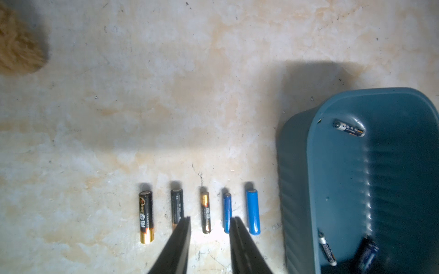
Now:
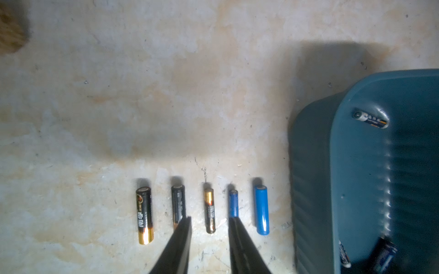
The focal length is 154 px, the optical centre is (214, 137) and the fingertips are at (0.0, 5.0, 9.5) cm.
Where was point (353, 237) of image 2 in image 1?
[338, 237]
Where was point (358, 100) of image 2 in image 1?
[336, 112]
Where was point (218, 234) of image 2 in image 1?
[213, 235]
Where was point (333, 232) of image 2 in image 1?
[313, 230]
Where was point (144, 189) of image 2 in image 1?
[146, 192]
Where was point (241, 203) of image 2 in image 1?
[234, 205]
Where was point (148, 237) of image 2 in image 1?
[149, 237]
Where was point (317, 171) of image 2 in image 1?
[299, 175]
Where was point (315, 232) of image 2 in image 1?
[301, 232]
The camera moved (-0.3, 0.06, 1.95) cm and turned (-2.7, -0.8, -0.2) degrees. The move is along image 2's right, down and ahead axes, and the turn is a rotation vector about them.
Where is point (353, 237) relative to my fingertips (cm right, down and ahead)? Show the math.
In image 1: (338, 237)
Lens distortion: small
With the camera's turn undone = (338, 237) rotated by (2.7, 0.8, 0.2) degrees = (338, 228)
Shift in x = 338 - 353 = -15 px
Pixels from centre = 338 - 214 = 124 px
Depth = (focal length * move right - pixels from centre * move ahead) / shift = (154 * (-0.3) - 124 * 1.95) / (-15) = (-46.2 - 241.8) / (-15) = -288 / (-15) = 19.2 cm
Right of the camera: about 17.5 cm
Down from the camera: about 11.8 cm
Offset = (right, down, depth) - fingertips = (17.5, 11.8, 19.2) - (0.0, 5.0, 9.5) = (17.5, 6.8, 9.7) cm
Would closing now pinch that exact spot? no
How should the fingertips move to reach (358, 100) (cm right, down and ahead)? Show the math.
In image 1: (336, 112)
Lens distortion: small
With the camera's turn undone = (336, 112) rotated by (2.7, 0.8, 0.2) degrees = (341, 105)
Shift in x = 341 - 358 = -17 px
Pixels from centre = 341 - 214 = 127 px
Depth = (focal length * move right - pixels from centre * move ahead) / shift = (154 * (-0.3) - 127 * 1.95) / (-17) = (-46.2 - 247.65) / (-17) = -293.85 / (-17) = 17.3 cm
Right of the camera: about 16.2 cm
Down from the camera: about -3.9 cm
Offset = (right, down, depth) - fingertips = (16.2, -3.9, 17.3) - (0.0, 5.0, 9.5) = (16.2, -8.9, 7.8) cm
Would closing now pinch that exact spot? no
